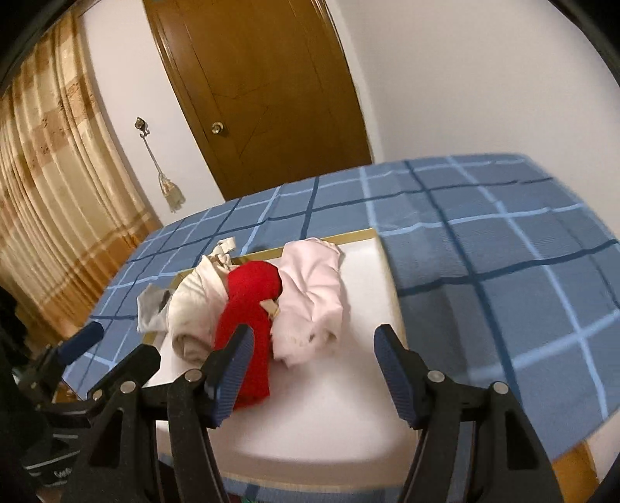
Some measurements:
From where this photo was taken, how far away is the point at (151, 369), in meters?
It's 0.099 m away.
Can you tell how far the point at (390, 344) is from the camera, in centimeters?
About 9.5 cm.
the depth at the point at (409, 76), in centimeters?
Roughly 64.8 cm from the viewpoint.
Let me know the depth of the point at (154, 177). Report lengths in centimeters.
The point at (154, 177) sits about 103.6 cm away.
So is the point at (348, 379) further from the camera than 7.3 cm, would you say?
Yes
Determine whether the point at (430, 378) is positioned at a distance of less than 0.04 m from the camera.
No
